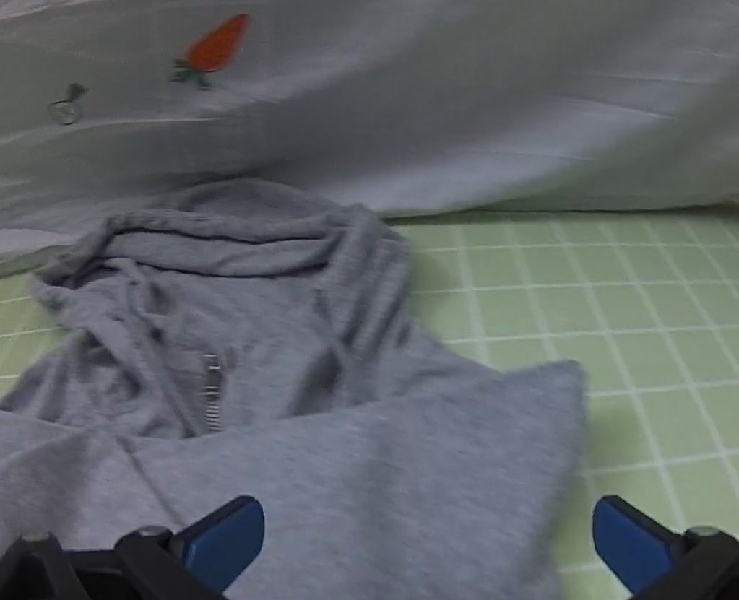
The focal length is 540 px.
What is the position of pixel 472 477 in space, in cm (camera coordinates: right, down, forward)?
(4.1, 7.1, 20.4)

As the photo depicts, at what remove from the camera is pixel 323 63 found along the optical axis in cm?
34.6

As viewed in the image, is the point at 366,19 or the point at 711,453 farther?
the point at 366,19

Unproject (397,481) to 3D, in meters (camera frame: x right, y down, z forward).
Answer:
(0.011, 0.073, 0.209)

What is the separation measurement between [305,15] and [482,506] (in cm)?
31.1

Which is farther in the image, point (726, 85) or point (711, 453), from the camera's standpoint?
point (726, 85)

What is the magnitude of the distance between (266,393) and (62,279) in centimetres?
23.4

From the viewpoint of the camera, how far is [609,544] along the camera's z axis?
0.106 meters

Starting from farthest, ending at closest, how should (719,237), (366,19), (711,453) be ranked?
(719,237) > (366,19) > (711,453)

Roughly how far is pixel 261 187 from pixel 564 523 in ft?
1.087

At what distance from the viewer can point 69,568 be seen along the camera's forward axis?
0.230 feet

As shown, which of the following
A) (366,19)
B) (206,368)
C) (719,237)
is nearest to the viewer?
(206,368)

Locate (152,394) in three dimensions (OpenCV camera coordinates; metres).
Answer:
(-0.115, 0.046, 0.264)

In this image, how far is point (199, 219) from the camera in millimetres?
388

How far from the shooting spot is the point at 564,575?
7.46 inches

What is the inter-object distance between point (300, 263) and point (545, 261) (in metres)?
0.167

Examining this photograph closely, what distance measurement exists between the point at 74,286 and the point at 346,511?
319 millimetres

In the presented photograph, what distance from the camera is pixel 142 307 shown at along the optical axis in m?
0.324

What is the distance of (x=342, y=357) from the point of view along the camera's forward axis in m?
0.268

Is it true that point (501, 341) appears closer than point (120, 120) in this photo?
Yes

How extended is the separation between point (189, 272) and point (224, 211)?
67 millimetres

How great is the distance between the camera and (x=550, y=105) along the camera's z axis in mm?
352

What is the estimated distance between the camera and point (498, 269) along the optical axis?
35.5 cm
